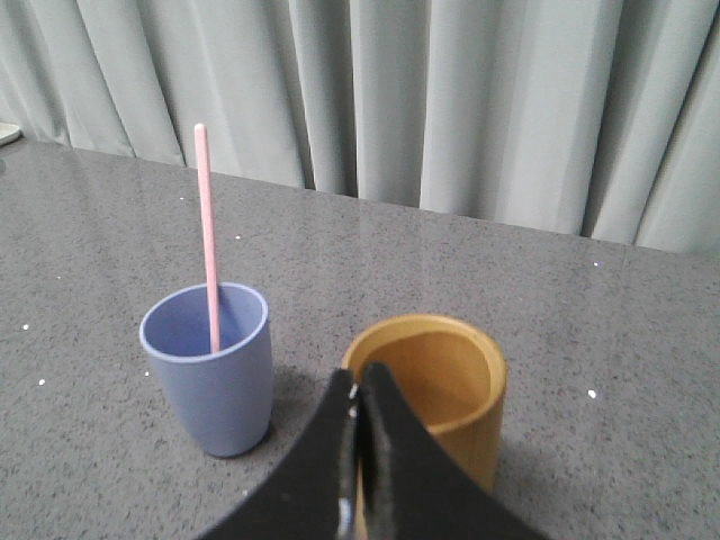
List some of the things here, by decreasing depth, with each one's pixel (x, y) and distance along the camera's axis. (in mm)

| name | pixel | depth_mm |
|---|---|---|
| blue cup | [223, 398] | 338 |
| orange cup | [451, 374] | 310 |

